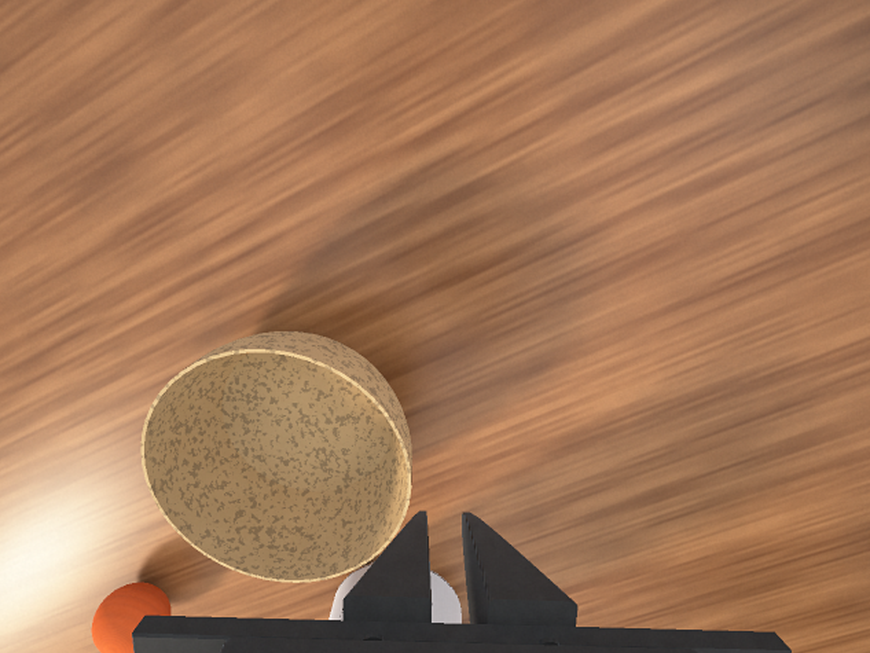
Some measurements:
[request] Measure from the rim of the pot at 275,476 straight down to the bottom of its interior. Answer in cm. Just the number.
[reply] 5.0
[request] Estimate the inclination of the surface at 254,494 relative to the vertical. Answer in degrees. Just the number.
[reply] 23
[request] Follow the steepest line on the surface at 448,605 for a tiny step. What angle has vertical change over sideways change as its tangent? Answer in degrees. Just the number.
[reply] 90
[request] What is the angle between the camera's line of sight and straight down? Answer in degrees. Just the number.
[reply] 18
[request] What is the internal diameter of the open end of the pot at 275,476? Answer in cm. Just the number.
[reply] 10.9
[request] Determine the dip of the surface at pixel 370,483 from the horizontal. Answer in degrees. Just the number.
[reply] 63
